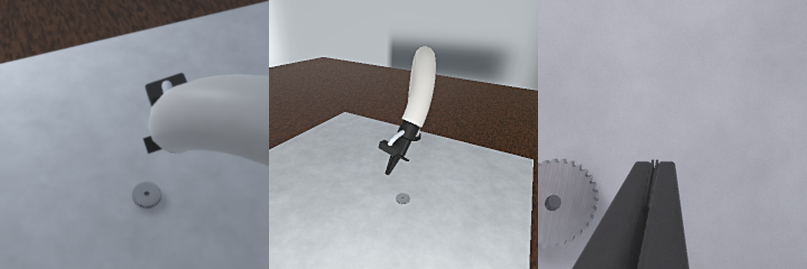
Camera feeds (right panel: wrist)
Need the left-right offset of the gear wrt the fingertips. My estimate is 7.5 cm left.
How much more must the gripper move forward for its fingers to be level with the gear? Roughly 5.5 cm.
